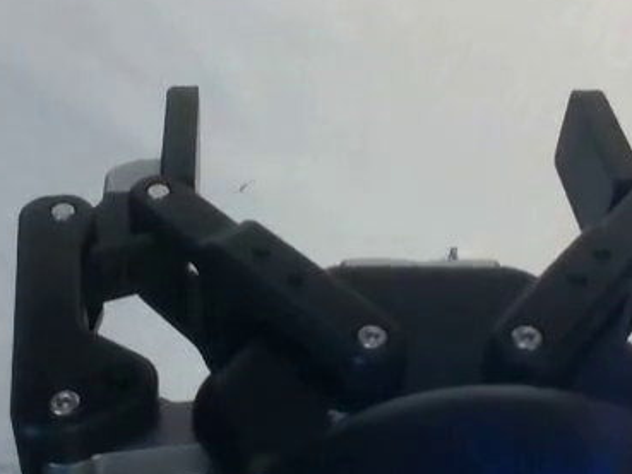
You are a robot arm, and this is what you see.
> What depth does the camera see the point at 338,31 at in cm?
approx. 61.0 centimeters
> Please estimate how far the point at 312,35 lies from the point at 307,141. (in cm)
approx. 7.9 centimeters
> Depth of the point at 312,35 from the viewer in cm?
approx. 61.0 centimeters
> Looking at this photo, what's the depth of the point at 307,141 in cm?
approx. 66.5 centimeters
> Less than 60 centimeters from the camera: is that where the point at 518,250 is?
no
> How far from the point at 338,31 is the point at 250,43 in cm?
approx. 5.2 centimeters
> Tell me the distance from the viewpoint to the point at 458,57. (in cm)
approx. 62.5 centimeters
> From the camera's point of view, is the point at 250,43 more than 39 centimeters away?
yes
